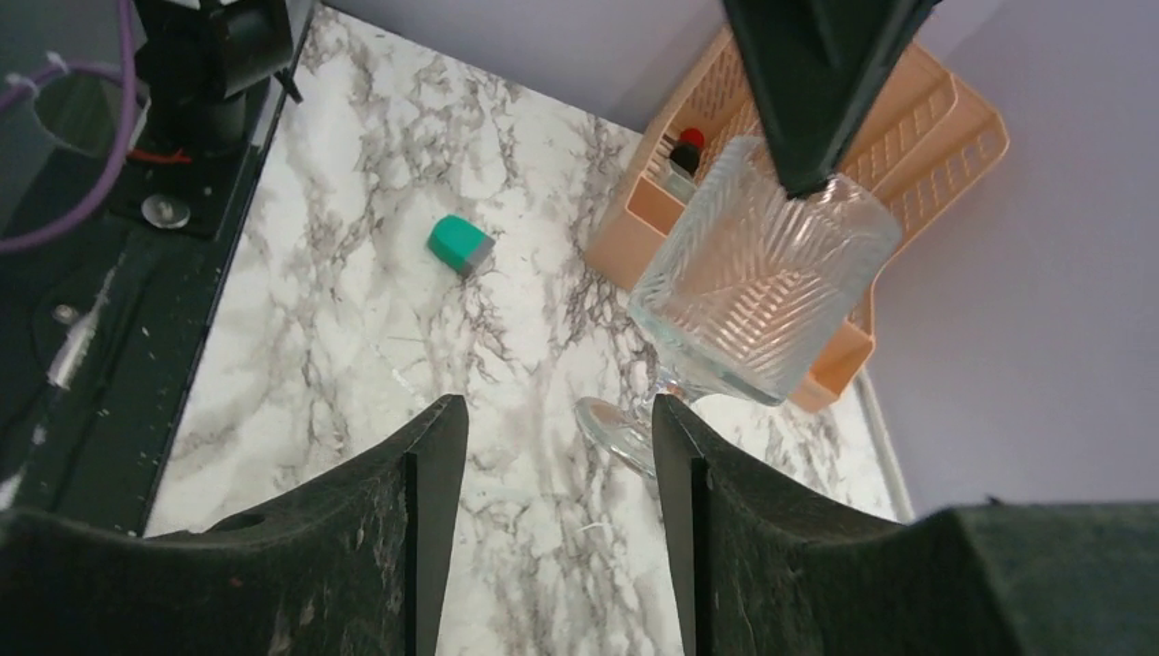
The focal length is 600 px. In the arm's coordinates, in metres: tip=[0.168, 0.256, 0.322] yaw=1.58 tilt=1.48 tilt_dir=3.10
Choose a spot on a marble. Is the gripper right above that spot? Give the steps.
Marble: pixel (356, 334)
Spot straight below the gripper: (334, 602)
Offset right in the image ≈ -0.026 m (as if seen from straight overhead; perspective puts the point's pixel right of the landing spot)
Offset up in the image ≈ 0.195 m
Image right, in the arm's axes = (cos(yaw), sin(yaw)) = (cos(1.58), sin(1.58)) = (-0.009, 1.000)
Image up, in the arm's axes = (-sin(yaw), cos(yaw)) = (-1.000, -0.009)
Move = offset right · image right + offset up · image up = -0.026 · (-0.009, 1.000) + 0.195 · (-1.000, -0.009) = (-0.195, -0.028) m
Target = tip + move = (0.168, 0.256) + (-0.195, -0.028) = (-0.027, 0.228) m
Length of the move = √((-0.195)² + (-0.028)²) = 0.197 m
Lined up (within 0.02 m)? 0.197 ≥ 0.02, so no
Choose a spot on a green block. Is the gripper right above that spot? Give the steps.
Green block: pixel (461, 245)
Spot straight below the gripper: (334, 602)
Offset right in the image ≈ 0.040 m
Offset up in the image ≈ 0.298 m
Image right, in the arm's axes = (cos(yaw), sin(yaw)) = (cos(1.58), sin(1.58)) = (-0.009, 1.000)
Image up, in the arm's axes = (-sin(yaw), cos(yaw)) = (-1.000, -0.009)
Move = offset right · image right + offset up · image up = 0.040 · (-0.009, 1.000) + 0.298 · (-1.000, -0.009) = (-0.298, 0.037) m
Target = tip + move = (0.168, 0.256) + (-0.298, 0.037) = (-0.130, 0.293) m
Length of the move = √((-0.298)² + 0.037²) = 0.300 m
Lined up (within 0.02 m)? 0.300 ≥ 0.02, so no
